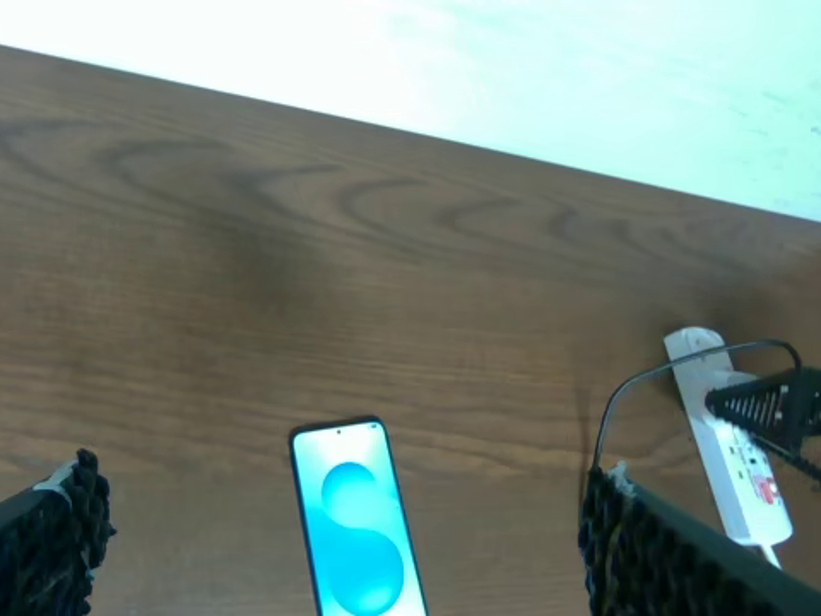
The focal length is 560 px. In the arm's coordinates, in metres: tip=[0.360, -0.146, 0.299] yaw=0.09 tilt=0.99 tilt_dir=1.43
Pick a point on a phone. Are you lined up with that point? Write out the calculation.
Phone: at (366, 582)
Spot straight below the gripper: (184, 576)
Offset right in the image ≈ 0.120 m
Offset up in the image ≈ -0.001 m
Image right, in the arm's axes = (cos(yaw), sin(yaw)) = (cos(0.09), sin(0.09)) = (0.996, 0.090)
Image up, in the arm's axes = (-sin(yaw), cos(yaw)) = (-0.090, 0.996)
Move = offset right × image right + offset up × image up = 0.120 × (0.996, 0.090) + (-0.001) × (-0.090, 0.996) = (0.120, 0.010) m
Target = tip + move = (0.360, -0.146) + (0.120, 0.010) = (0.480, -0.136) m
Distance to move = √(0.120² + 0.010²) = 0.120 m
Lined up (within 0.02 m)? 0.120 ≥ 0.02, so no
